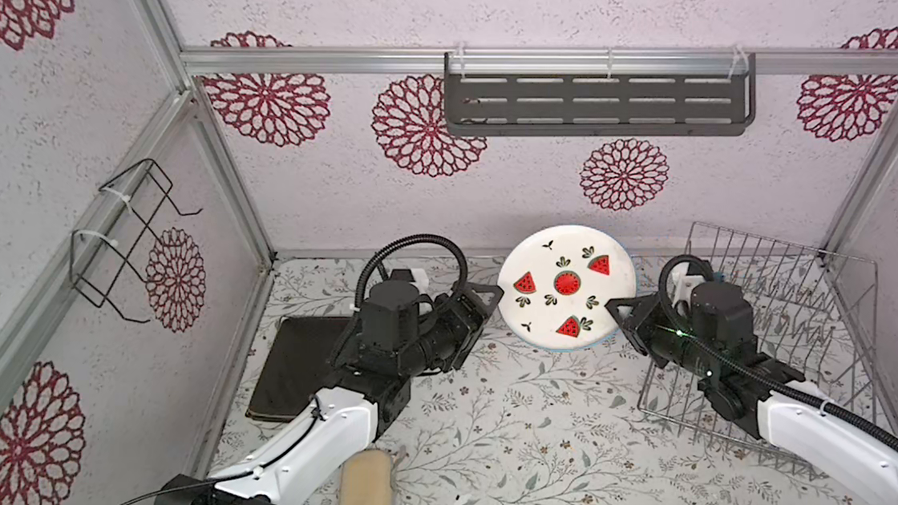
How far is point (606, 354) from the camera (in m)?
1.084
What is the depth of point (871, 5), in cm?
89.7
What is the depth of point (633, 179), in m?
1.155
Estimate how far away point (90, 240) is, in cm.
73.4
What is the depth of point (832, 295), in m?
1.212
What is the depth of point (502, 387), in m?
1.043
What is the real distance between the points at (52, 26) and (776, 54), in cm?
99.0
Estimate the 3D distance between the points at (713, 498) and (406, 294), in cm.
57.5
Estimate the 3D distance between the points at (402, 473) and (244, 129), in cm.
66.1
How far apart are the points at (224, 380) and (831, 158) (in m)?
1.199
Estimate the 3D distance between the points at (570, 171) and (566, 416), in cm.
46.5
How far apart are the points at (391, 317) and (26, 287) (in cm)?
42.3
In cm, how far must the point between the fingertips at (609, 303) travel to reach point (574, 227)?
12.8
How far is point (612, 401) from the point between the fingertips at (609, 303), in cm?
23.9
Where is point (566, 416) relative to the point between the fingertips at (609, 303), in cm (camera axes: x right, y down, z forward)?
-5.1, 18.8, 15.1
